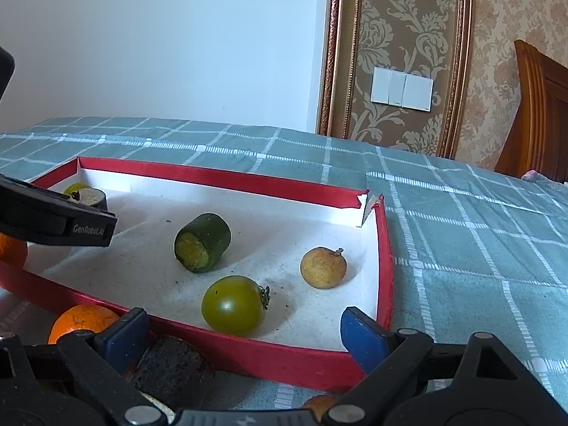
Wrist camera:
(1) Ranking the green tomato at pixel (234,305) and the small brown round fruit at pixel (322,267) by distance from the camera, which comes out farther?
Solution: the small brown round fruit
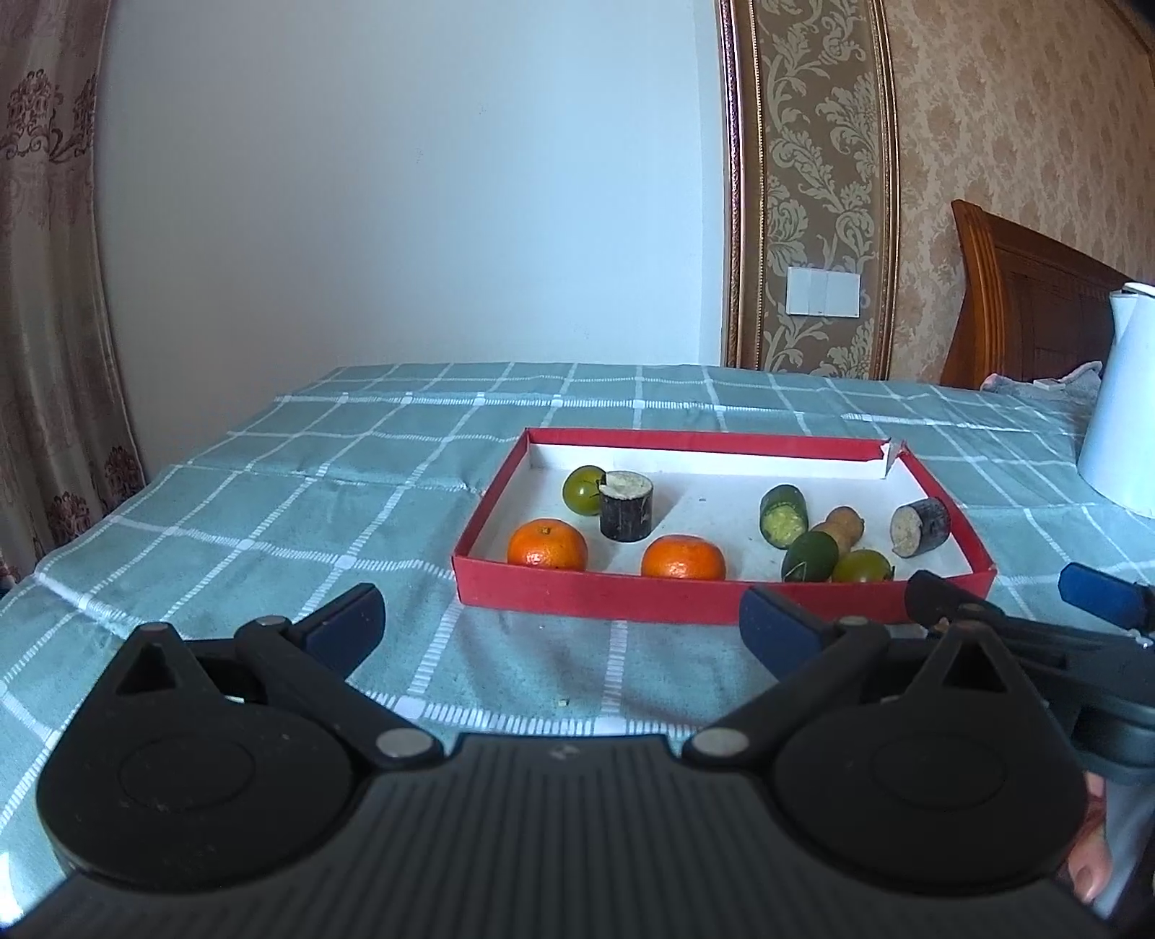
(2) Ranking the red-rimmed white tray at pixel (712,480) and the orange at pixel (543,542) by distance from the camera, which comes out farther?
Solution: the red-rimmed white tray
